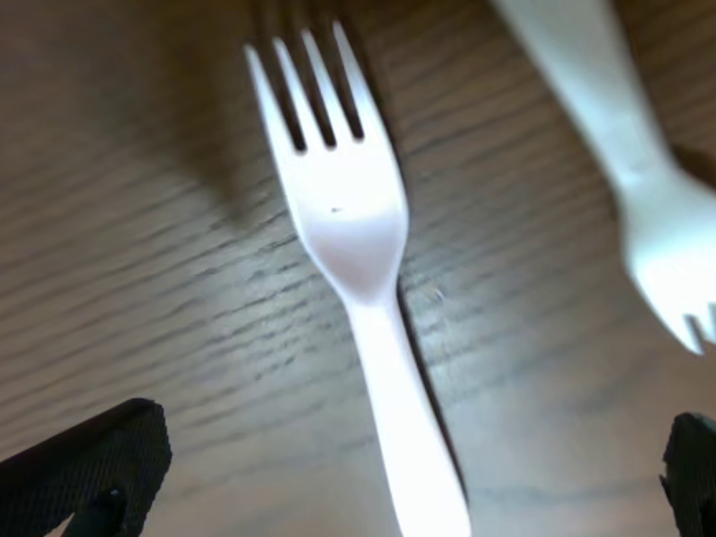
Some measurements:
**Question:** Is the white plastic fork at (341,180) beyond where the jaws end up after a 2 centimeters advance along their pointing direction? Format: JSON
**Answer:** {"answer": true}

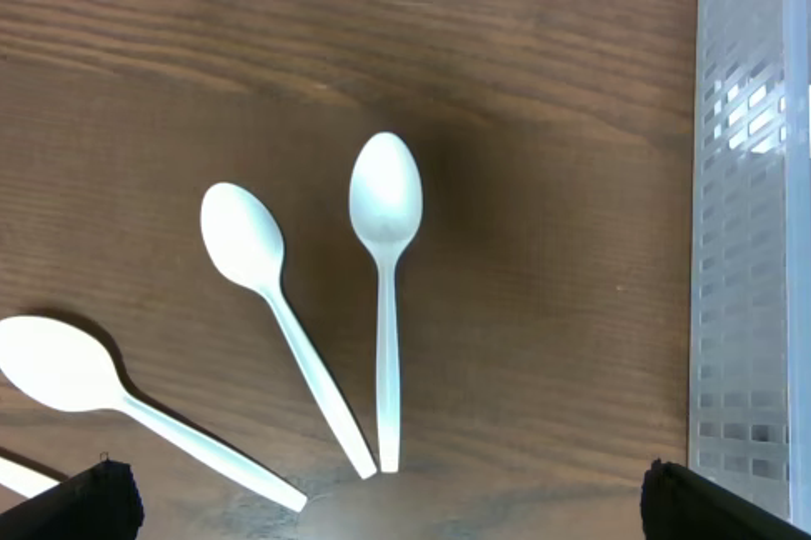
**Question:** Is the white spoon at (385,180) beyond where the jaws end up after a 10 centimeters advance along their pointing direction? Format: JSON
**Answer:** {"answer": true}

